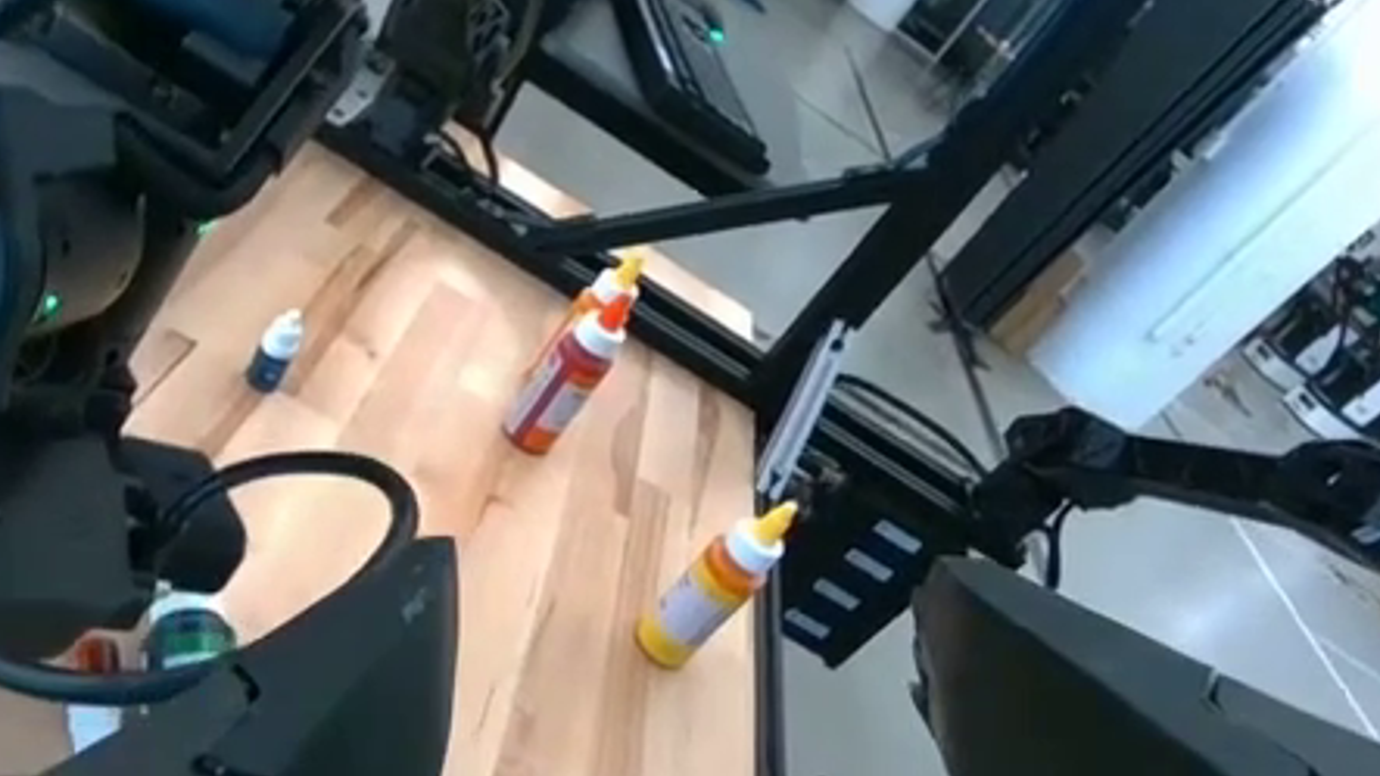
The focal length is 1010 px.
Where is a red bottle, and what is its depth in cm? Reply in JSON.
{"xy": [574, 366], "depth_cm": 58.3}
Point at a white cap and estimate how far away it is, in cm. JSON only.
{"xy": [281, 335], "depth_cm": 51.2}
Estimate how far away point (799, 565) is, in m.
0.893
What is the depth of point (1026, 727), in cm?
8.4
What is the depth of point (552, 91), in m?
1.046
